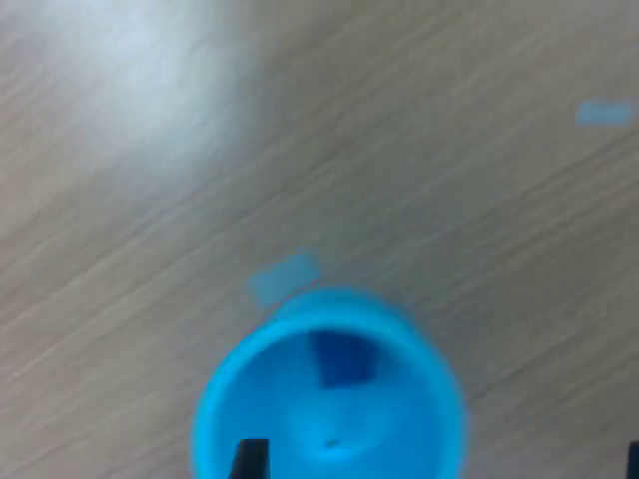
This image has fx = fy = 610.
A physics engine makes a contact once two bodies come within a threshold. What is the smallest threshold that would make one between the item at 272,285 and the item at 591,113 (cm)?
13.4 centimeters
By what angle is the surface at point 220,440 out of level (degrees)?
81 degrees
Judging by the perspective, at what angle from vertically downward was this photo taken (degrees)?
10 degrees
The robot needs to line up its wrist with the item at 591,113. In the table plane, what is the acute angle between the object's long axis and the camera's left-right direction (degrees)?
3 degrees
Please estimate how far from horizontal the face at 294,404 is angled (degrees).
8 degrees
